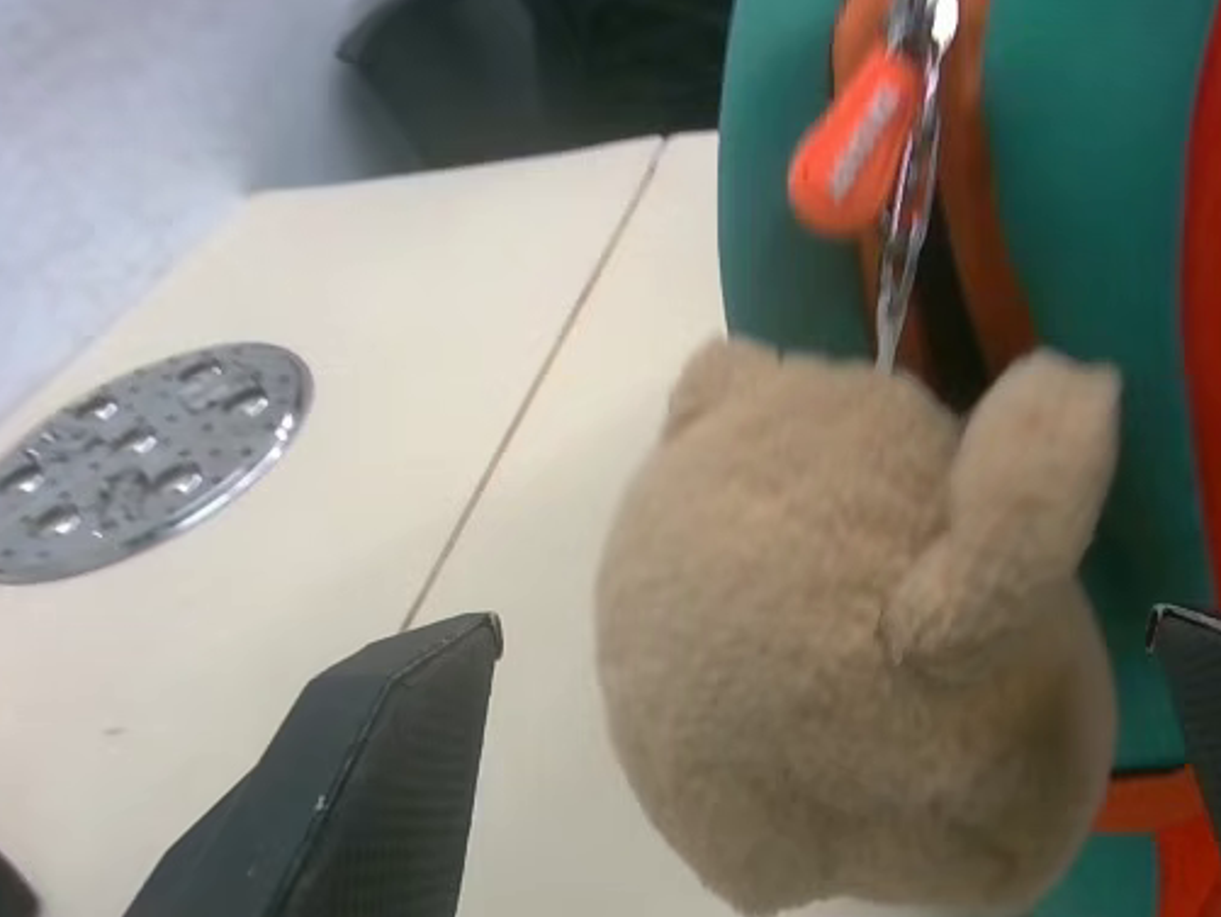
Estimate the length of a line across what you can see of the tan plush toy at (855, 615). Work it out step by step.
Actual size: about 6.2 cm
Edge pixels: (851, 897), (859, 362)
Size in pixels = sqrt((859 - 851)^2 + (897 - 362)^2) = 535 px
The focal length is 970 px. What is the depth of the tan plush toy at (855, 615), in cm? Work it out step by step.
Distance = focal length * actual size / size in pixels = 970 * 6.2 / 535 = 11.2 cm
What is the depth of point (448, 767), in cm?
8.5
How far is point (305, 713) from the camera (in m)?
0.07
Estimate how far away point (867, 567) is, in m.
0.10
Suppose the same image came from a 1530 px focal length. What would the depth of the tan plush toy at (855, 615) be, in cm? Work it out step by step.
Distance = focal length * actual size / size in pixels = 1530 * 6.2 / 535 = 17.7 cm
